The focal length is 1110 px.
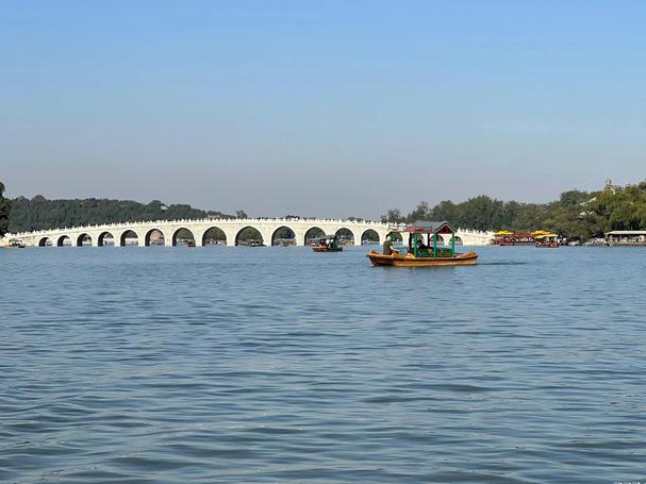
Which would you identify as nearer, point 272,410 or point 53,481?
point 53,481

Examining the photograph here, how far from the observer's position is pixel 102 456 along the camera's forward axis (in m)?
11.1

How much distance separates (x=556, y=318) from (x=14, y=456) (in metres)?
19.3

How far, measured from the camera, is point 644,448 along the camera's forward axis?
37.0 feet

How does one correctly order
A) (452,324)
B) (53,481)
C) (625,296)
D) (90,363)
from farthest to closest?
1. (625,296)
2. (452,324)
3. (90,363)
4. (53,481)

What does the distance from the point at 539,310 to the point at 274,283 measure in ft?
67.9

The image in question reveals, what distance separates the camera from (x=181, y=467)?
10.6 metres

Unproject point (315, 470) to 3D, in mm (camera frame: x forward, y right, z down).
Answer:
(10518, -70, 2167)

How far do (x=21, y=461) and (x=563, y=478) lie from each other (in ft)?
17.2

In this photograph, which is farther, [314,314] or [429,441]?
[314,314]

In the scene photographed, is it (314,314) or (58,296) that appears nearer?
(314,314)

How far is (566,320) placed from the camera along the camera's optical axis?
27.5 metres

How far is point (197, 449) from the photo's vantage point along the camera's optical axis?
11.4m

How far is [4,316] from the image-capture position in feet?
99.2

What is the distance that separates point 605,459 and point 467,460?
1.34 metres

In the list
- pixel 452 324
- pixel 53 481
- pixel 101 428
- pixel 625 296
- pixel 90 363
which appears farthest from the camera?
pixel 625 296

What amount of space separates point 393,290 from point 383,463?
1243 inches

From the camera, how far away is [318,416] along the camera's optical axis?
13.2 meters

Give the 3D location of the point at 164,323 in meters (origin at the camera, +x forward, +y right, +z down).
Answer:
(27.40, -3.91, 2.02)

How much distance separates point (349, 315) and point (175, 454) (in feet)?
60.4

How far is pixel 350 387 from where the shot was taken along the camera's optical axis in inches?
607

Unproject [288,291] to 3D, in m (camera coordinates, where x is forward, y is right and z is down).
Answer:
(42.59, -1.31, 1.92)

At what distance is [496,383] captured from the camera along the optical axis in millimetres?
15814
